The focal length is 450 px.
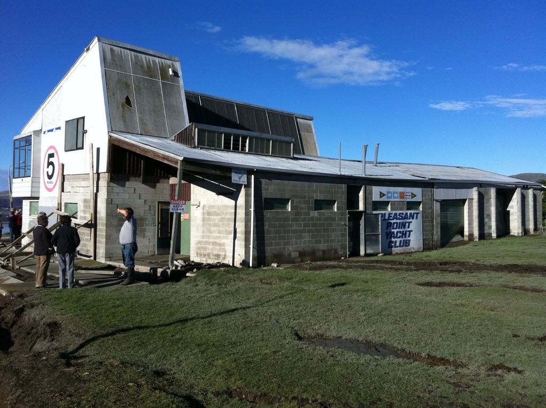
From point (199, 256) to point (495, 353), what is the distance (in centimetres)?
1203

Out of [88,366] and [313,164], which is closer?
[88,366]

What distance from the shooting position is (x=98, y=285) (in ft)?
37.8

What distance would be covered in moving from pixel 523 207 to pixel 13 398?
95.1 feet

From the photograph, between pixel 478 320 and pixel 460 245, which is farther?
pixel 460 245

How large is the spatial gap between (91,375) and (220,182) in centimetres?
1072

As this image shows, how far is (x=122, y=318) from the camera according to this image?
7.96 m

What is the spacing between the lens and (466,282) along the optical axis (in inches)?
453

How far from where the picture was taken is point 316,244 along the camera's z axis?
16.8 m

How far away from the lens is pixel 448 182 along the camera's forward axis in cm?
2230

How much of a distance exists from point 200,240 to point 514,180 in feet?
68.8

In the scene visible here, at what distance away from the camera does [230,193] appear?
15.3 metres

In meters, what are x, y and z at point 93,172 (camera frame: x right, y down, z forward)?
(-6.60, -1.17, 16.59)

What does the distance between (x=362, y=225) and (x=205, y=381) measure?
1404 centimetres

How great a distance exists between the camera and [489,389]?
4914mm

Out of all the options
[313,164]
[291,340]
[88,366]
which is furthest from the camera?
[313,164]

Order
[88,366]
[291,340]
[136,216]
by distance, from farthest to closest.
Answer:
[136,216] > [291,340] > [88,366]

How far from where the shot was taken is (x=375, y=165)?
2447 cm

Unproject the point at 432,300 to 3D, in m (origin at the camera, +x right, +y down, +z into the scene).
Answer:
(3.31, 2.00, 9.41)

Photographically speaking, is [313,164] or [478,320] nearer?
[478,320]

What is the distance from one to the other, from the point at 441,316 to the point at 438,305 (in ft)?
2.86

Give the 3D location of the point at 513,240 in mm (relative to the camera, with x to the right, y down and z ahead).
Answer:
(12296, 1879, 23109)

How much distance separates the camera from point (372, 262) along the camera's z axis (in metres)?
16.5
